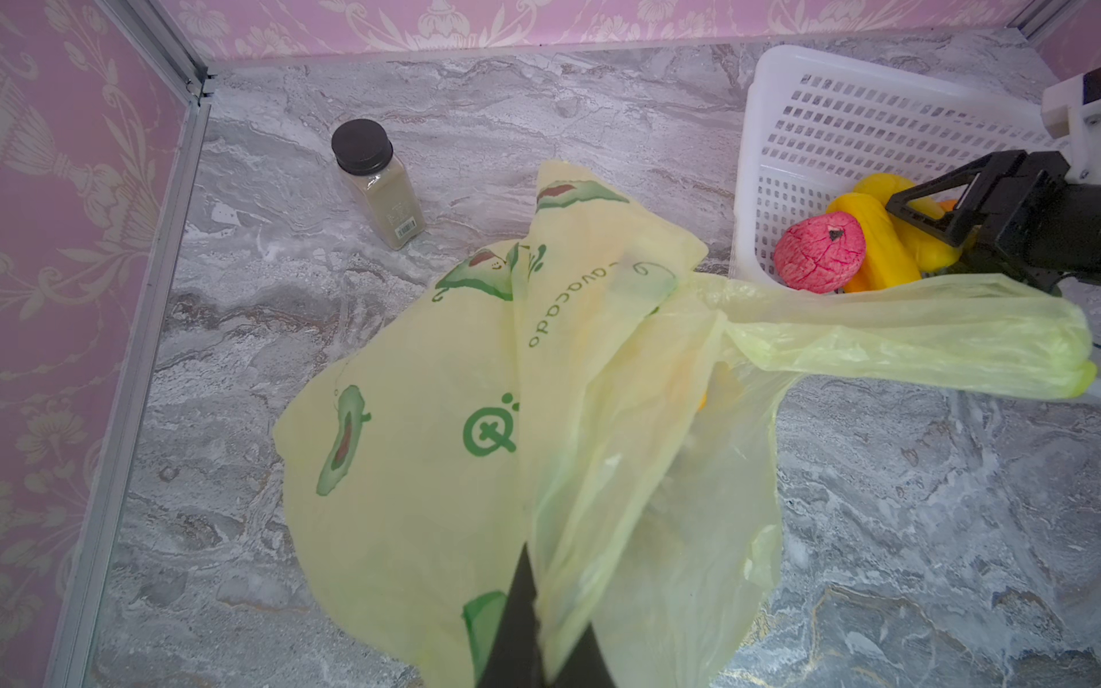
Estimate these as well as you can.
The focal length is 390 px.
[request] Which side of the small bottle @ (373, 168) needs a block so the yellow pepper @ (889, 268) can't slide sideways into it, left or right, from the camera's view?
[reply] Right.
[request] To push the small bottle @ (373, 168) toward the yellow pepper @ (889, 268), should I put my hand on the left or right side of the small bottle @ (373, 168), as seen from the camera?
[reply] Left.
